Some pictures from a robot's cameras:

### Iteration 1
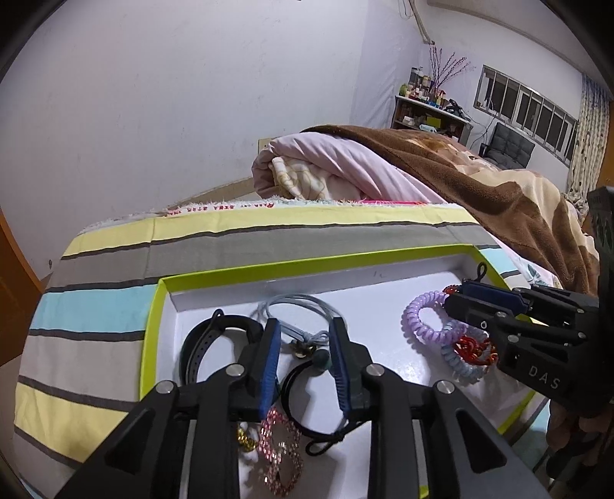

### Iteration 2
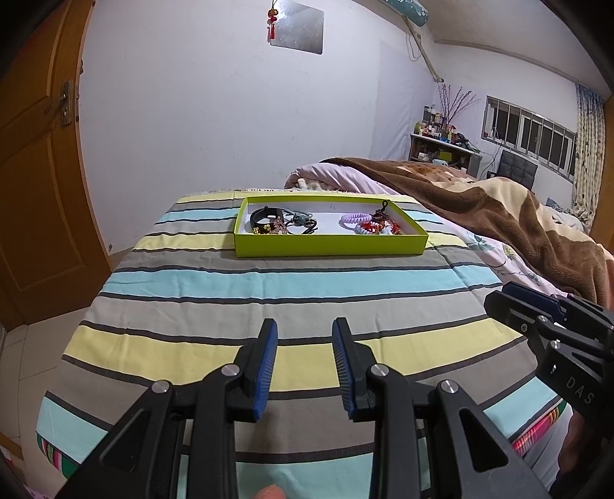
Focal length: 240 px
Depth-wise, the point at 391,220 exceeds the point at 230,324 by 21.9 cm.
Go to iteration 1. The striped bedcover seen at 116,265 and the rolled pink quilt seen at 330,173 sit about 43.2 cm from each other.
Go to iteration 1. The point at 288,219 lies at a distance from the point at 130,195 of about 98.5 cm.
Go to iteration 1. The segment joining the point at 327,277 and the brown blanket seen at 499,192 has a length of 60.2 cm.
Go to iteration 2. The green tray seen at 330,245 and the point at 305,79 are 145.0 cm apart.
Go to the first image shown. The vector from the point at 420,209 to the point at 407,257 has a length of 15.1 cm.
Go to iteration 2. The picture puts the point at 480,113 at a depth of 158.8 cm.
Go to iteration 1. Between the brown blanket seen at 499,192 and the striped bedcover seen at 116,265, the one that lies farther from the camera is the brown blanket.
